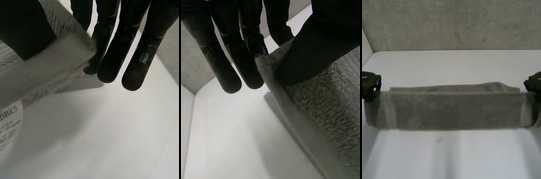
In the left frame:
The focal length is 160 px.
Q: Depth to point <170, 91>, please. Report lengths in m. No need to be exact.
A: Approximately 0.57 m
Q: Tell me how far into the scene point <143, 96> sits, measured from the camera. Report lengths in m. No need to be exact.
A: Approximately 0.49 m
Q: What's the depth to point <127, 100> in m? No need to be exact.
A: Approximately 0.45 m
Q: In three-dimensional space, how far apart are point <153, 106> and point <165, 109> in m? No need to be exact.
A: Approximately 0.06 m
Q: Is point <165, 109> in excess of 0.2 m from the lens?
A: Yes
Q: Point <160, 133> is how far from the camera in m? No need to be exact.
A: Approximately 0.46 m
